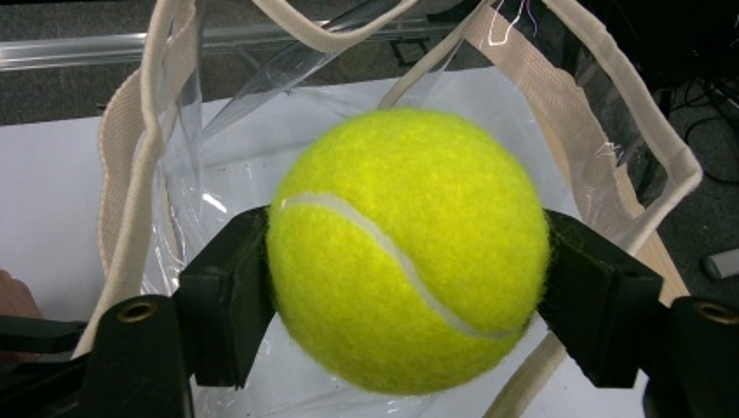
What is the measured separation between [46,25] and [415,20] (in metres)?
1.101

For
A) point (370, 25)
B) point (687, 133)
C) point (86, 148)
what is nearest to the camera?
point (370, 25)

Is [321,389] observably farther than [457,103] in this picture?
No

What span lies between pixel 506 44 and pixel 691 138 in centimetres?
147.6

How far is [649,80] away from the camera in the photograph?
132.2 centimetres

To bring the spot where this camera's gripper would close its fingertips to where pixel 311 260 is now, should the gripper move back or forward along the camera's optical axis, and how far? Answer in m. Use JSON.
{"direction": "back", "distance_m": 0.042}

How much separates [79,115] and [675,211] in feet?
5.869

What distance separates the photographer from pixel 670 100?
133.5cm

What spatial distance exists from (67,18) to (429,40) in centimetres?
110.5

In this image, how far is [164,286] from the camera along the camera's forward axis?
0.283 meters

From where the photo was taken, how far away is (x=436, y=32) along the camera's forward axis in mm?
1286

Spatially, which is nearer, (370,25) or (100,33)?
(370,25)

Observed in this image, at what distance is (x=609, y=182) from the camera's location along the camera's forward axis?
0.190m

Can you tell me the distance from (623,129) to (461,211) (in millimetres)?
176

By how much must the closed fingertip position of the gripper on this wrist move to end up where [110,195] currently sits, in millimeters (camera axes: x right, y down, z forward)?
(-104, -11, 26)

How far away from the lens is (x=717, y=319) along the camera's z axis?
2.39 inches

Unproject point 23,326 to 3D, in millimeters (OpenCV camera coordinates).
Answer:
(-164, 56, 179)

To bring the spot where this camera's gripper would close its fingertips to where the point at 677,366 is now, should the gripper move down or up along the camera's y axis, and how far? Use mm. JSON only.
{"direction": "down", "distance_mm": 18}

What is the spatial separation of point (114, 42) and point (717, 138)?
6.514 ft

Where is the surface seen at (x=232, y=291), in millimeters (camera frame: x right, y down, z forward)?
(-25, 15, 68)

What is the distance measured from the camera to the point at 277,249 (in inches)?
3.03

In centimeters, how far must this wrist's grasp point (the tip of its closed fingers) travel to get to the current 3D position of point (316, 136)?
24.8

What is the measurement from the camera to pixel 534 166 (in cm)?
37.8

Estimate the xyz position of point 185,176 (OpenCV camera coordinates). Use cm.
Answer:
(-15.3, -2.7, 31.6)

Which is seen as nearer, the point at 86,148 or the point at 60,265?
the point at 60,265

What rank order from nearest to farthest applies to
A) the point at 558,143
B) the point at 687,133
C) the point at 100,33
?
the point at 558,143
the point at 100,33
the point at 687,133

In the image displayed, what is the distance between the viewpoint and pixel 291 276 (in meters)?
0.074
